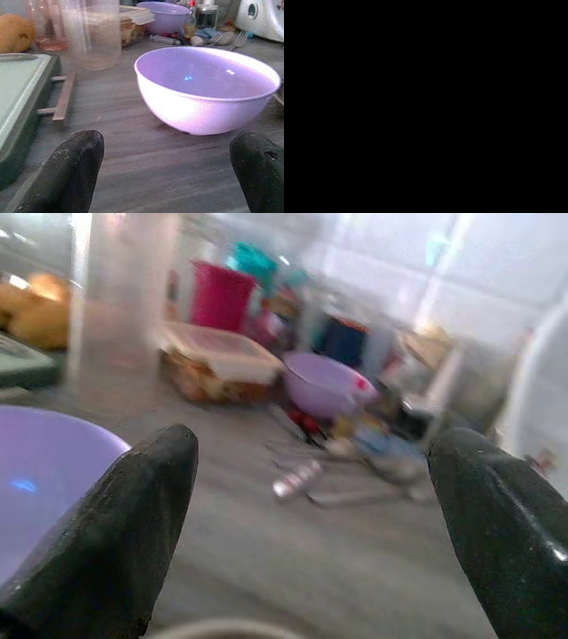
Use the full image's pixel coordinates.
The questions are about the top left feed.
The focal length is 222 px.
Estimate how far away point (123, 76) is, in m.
0.350
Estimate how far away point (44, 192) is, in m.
0.058
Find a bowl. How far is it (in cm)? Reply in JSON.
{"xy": [205, 86], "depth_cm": 27.1}
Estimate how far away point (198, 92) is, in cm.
27.0
